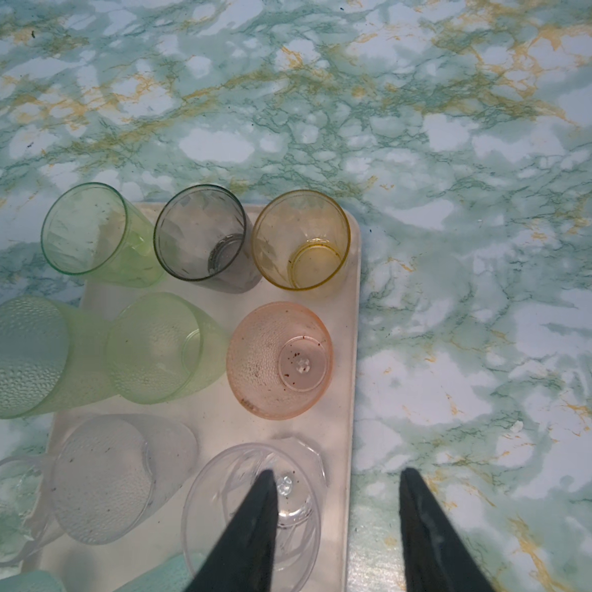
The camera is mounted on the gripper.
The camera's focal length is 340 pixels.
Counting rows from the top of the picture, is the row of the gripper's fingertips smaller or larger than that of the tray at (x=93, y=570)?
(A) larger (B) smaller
B
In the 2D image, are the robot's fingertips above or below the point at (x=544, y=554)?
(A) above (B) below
A
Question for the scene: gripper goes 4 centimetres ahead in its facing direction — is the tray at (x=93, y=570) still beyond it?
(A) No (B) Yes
B
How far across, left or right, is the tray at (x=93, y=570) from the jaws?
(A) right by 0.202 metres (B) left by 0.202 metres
B
